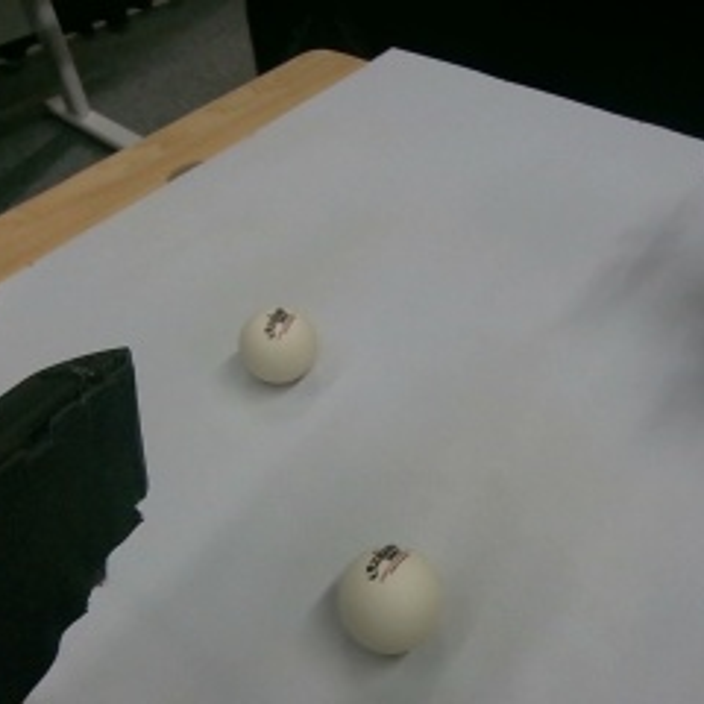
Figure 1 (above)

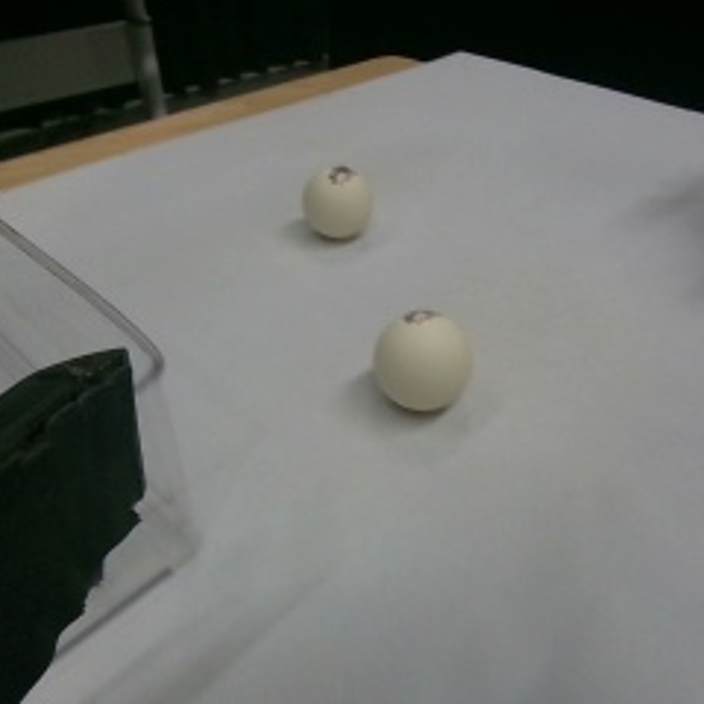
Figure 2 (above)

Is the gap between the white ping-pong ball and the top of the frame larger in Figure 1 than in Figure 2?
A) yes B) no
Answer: A
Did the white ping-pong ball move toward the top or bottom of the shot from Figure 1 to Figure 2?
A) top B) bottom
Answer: A
